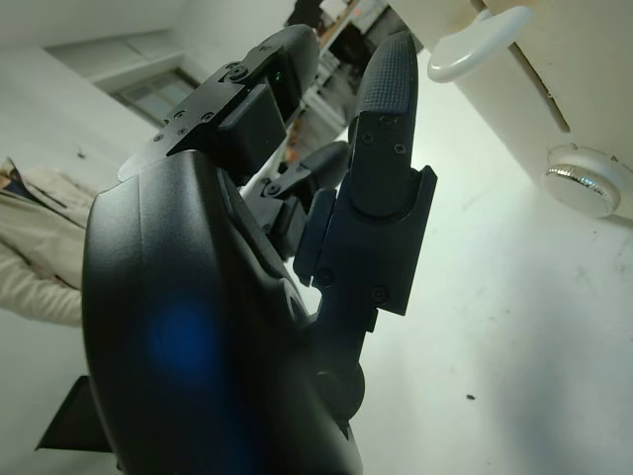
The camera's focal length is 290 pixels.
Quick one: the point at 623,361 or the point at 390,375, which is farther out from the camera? point at 390,375
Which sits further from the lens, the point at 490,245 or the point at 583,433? point at 490,245
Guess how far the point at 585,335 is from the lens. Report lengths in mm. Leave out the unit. 120
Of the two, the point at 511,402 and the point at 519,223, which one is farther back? point at 519,223
